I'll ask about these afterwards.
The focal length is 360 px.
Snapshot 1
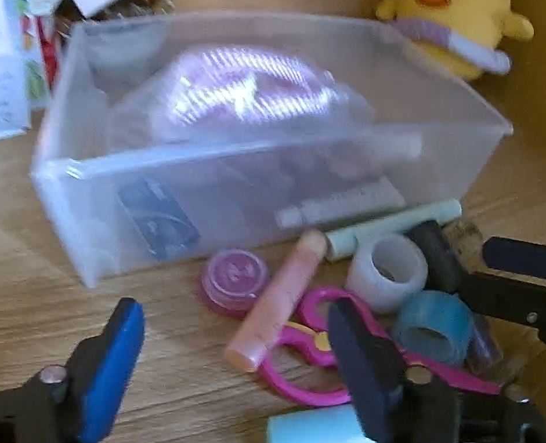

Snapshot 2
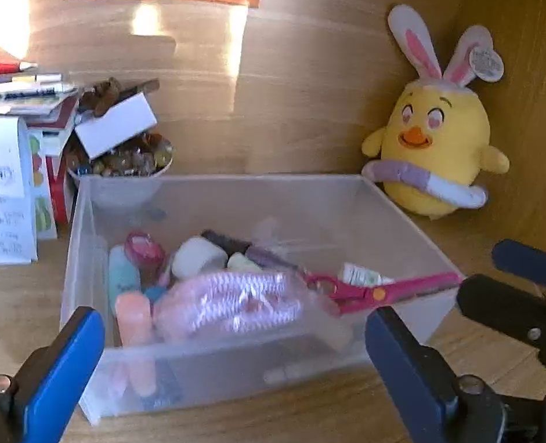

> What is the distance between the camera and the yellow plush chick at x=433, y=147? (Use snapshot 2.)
About 15.2 in.
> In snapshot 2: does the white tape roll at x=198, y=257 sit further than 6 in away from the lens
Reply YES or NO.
YES.
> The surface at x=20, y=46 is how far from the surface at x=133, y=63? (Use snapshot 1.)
About 3.8 in.
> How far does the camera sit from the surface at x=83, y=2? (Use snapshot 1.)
About 8.8 in.
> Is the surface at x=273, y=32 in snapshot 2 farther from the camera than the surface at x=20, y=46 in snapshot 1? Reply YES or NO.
YES.
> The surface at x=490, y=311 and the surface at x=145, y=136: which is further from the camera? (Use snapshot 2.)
The surface at x=145, y=136.
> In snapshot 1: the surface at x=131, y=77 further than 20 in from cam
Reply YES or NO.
NO.
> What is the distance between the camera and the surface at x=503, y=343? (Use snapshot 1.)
About 6.7 in.
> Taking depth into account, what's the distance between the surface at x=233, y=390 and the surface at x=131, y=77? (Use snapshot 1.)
About 8.7 in.
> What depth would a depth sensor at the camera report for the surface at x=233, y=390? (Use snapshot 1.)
About 5.5 in.
